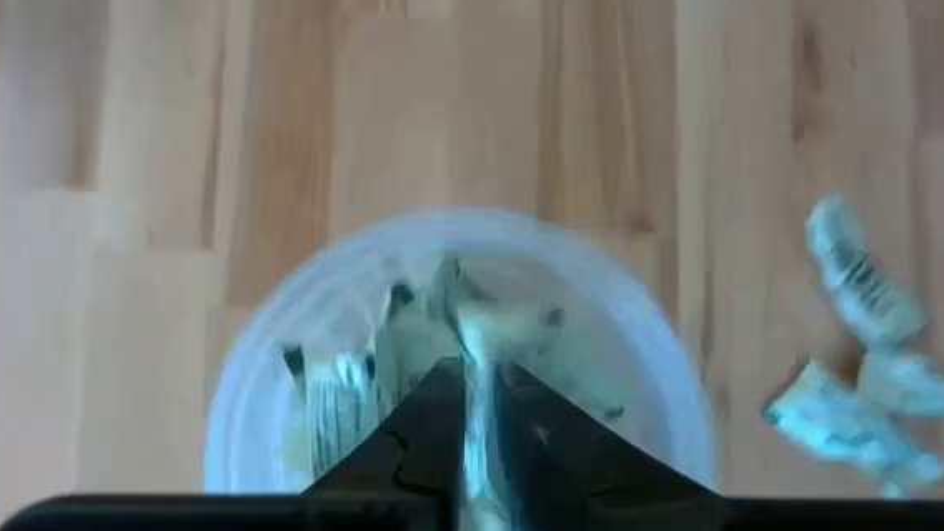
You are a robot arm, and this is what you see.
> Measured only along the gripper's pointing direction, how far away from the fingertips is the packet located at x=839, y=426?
That'd be 66 millimeters.
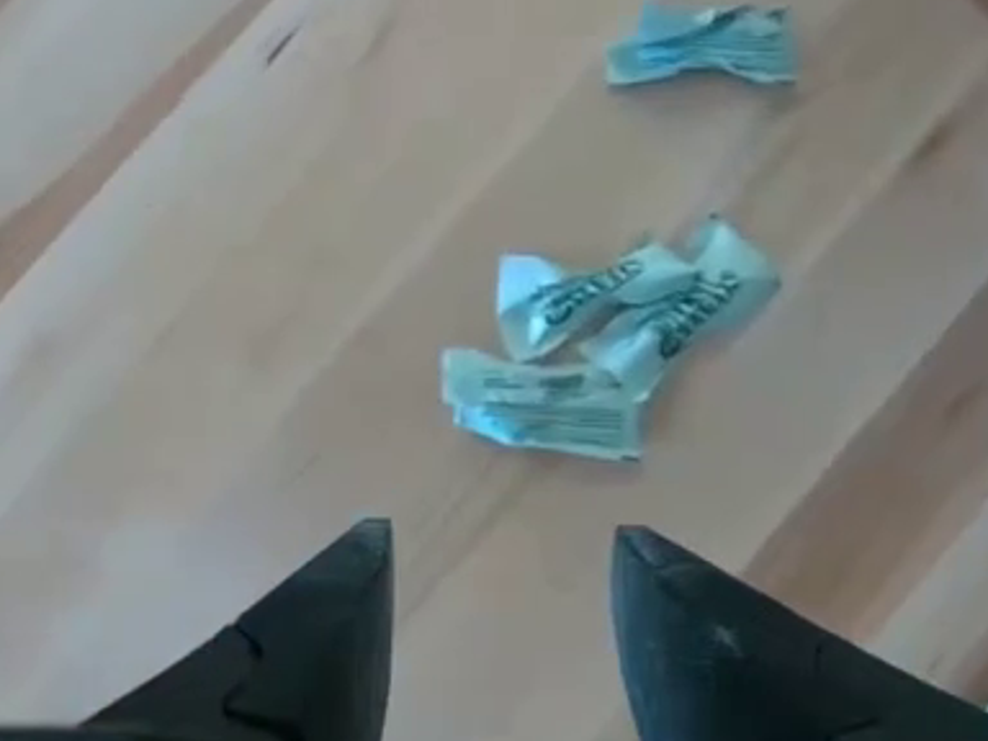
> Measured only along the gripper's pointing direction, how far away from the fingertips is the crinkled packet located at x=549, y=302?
That'd be 151 millimeters.
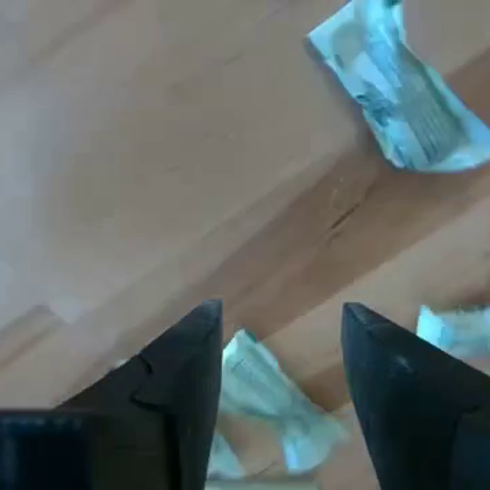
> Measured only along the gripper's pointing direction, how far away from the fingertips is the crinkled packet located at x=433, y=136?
That'd be 37 millimeters.
